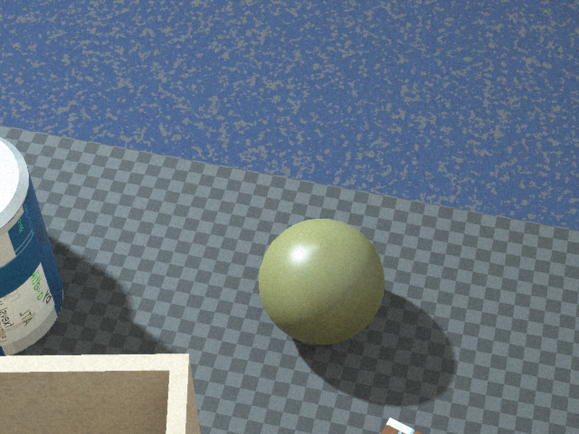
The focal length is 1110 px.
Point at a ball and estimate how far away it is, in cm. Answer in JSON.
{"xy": [321, 281], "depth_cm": 55.5}
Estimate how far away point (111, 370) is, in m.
0.402
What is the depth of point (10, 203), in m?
0.524
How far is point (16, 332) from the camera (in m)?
0.582
